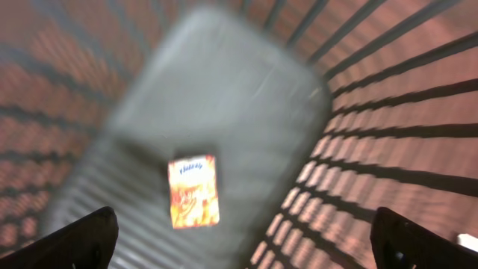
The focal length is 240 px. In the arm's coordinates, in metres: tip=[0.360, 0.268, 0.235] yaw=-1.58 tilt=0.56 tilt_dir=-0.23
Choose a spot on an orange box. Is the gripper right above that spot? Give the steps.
Orange box: at (191, 171)
Where the gripper would land: (216, 178)
Gap right in the picture ≈ -0.028 m
Gap up in the picture ≈ 0.009 m
Picture right, in the arm's axes = (cos(yaw), sin(yaw)) = (cos(-1.58), sin(-1.58)) = (-0.009, -1.000)
Picture up, in the arm's axes = (-sin(yaw), cos(yaw)) = (1.000, -0.009)
Move = gap right × picture right + gap up × picture up = -0.028 × (-0.009, -1.000) + 0.009 × (1.000, -0.009) = (0.009, 0.028) m
Goal = tip + move = (0.360, 0.268) + (0.009, 0.028) = (0.369, 0.296) m
Distance to move = √(0.009² + 0.028²) = 0.029 m
Lined up (within 0.02 m)? 0.029 ≥ 0.02, so no
